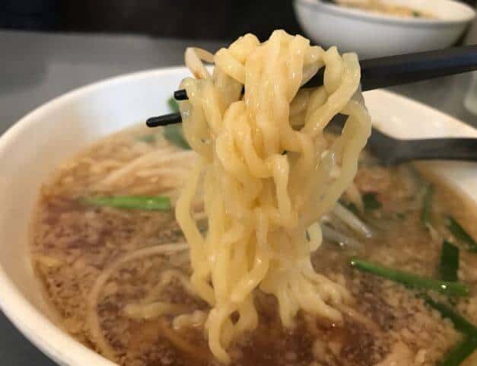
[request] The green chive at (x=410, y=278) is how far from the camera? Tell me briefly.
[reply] Approximately 12 inches.
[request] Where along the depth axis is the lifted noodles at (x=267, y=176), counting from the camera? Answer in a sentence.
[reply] The lifted noodles at (x=267, y=176) sit about 10 inches away.
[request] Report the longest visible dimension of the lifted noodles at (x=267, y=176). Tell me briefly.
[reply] Approximately 4 inches.
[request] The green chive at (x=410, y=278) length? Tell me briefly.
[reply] Somewhere around 2 inches.
